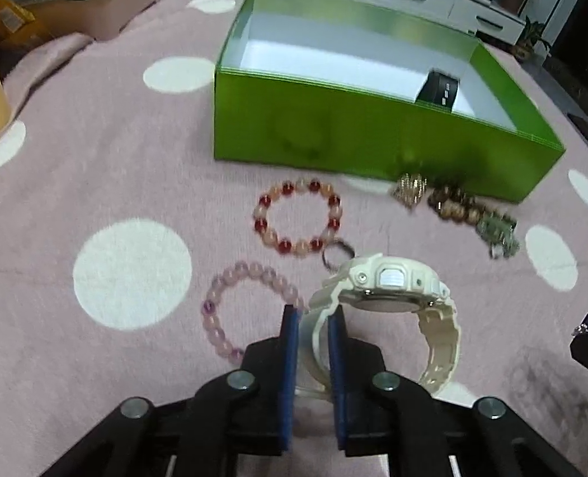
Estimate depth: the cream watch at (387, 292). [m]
That's 0.121 m.
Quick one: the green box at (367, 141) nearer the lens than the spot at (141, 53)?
Yes.
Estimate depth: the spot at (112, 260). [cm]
Close to 18.0 cm.
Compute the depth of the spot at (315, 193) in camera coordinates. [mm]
Depth: 234 mm.
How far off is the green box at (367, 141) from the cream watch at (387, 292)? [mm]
~131 mm
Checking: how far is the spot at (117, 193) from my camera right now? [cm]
It's about 20.5 cm away.
